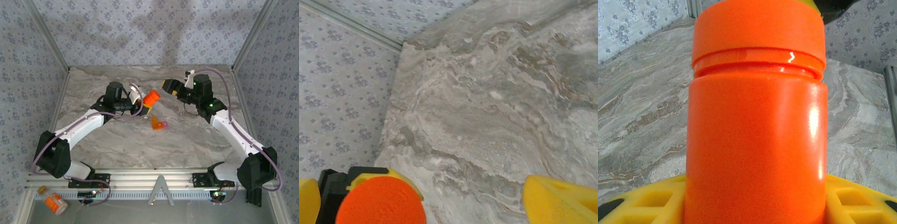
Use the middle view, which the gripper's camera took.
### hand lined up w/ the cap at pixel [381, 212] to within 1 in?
No

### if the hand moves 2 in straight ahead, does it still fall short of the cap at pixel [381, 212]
No

